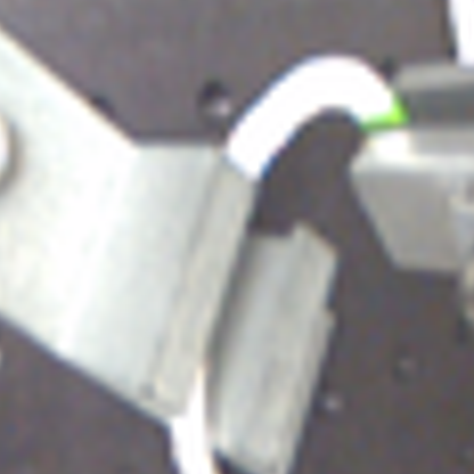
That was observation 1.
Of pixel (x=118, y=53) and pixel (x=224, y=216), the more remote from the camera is pixel (x=118, y=53).
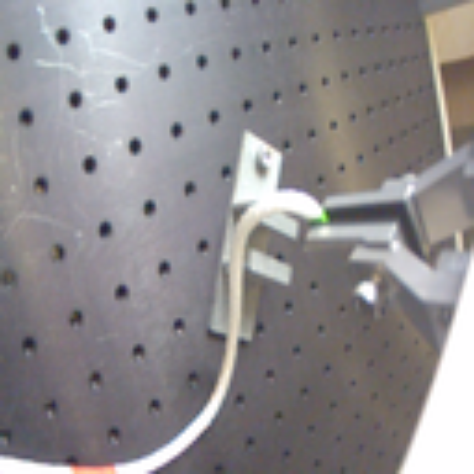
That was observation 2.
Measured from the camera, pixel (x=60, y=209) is 16.3 centimetres away.
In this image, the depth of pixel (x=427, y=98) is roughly 36.2 centimetres.
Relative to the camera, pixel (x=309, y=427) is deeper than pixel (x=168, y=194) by 7.0 centimetres.
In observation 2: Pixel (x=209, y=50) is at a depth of 20.8 centimetres.
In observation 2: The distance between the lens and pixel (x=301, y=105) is 25.1 centimetres.
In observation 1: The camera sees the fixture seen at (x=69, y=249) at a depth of 13.6 centimetres.
